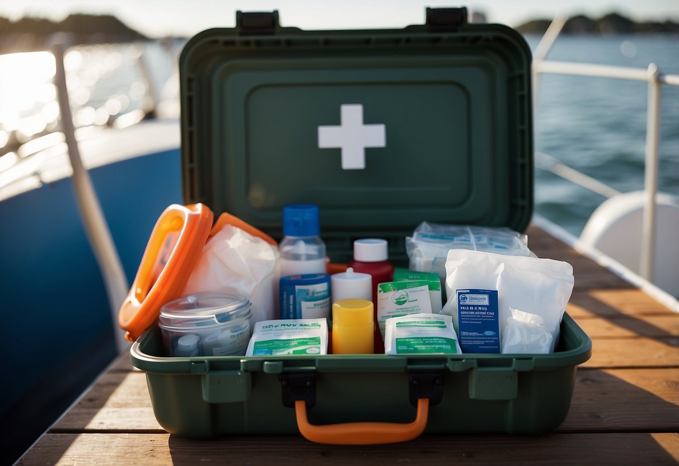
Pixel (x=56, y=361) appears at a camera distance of 977 mm.
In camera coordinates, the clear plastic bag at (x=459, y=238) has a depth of 801 mm.
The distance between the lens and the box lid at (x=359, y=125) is 871 mm.
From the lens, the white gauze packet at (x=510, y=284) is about 674 mm away.
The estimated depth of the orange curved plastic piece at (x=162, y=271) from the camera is 706 mm.
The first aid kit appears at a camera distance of 892 mm.
